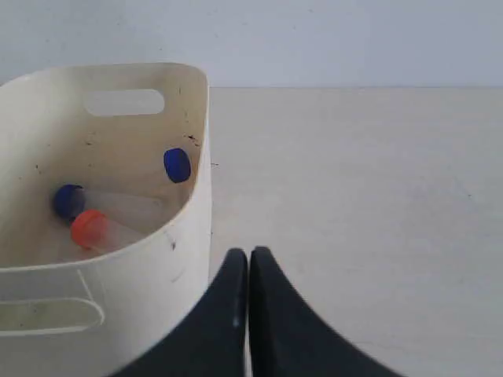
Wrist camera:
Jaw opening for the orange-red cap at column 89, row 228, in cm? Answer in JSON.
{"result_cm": 3.6}

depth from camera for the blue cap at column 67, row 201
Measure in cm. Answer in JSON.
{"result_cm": 39.0}

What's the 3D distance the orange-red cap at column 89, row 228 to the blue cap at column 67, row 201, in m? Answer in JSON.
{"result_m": 0.051}

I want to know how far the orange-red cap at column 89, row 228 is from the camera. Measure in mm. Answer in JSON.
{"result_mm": 360}

